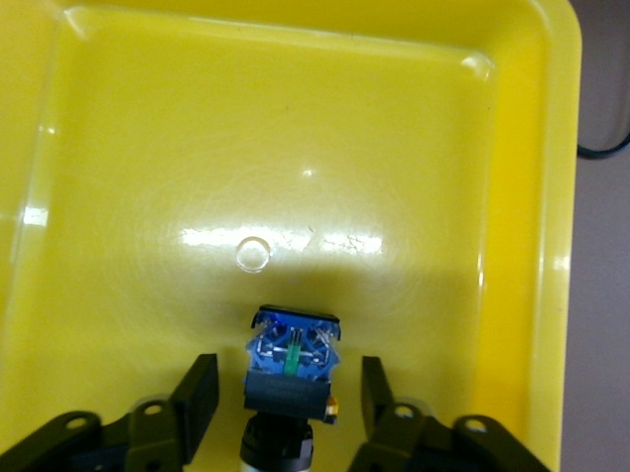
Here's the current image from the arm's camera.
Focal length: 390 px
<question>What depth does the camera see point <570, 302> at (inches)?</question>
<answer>Roughly 7.2in.</answer>
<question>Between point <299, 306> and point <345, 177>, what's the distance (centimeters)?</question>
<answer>I get 6.5cm.</answer>
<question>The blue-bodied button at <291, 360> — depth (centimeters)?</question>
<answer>14.7cm or so.</answer>
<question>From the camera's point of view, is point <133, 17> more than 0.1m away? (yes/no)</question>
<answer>Yes</answer>
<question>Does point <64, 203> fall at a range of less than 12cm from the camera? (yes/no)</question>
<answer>No</answer>
